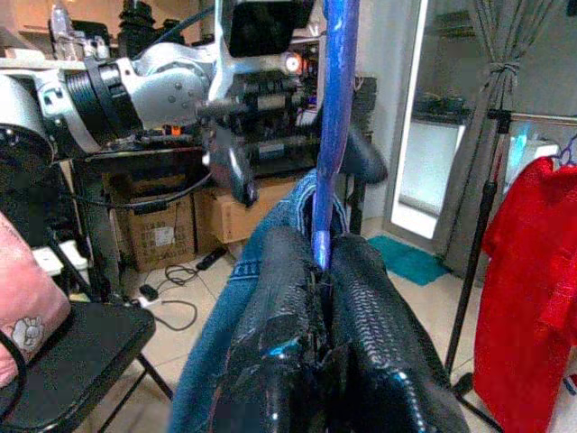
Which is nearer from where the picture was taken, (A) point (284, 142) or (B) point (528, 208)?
(A) point (284, 142)

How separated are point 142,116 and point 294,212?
0.730ft

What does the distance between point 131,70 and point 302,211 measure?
23.0 cm

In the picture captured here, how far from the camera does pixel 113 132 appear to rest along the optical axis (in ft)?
0.932

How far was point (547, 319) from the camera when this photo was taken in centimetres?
64.8

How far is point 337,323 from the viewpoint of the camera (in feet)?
0.214

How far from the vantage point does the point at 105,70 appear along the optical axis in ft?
0.876

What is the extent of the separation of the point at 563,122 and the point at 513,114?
0.095 m

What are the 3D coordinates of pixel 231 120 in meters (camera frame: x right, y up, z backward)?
(-0.035, 0.056, -0.224)

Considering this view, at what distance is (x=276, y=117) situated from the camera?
0.236m

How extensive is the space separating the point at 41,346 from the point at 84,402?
0.635 ft

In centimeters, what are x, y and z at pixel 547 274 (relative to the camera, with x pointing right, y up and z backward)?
(50.8, -12.5, -70.6)

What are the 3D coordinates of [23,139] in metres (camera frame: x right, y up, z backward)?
(-0.191, 0.052, -0.260)

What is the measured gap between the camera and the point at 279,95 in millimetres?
229

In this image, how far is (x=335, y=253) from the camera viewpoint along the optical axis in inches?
3.29

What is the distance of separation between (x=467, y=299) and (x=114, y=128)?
88.5 centimetres

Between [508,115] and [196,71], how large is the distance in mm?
792

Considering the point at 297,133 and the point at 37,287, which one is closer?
the point at 297,133

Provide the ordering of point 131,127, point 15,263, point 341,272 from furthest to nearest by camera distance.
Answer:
1. point 15,263
2. point 131,127
3. point 341,272

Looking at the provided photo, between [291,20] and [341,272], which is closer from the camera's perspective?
[341,272]

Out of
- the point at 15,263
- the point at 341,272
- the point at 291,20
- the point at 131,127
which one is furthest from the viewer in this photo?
the point at 15,263

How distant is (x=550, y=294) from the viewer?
0.688 metres

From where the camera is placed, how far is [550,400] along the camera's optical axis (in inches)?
28.52
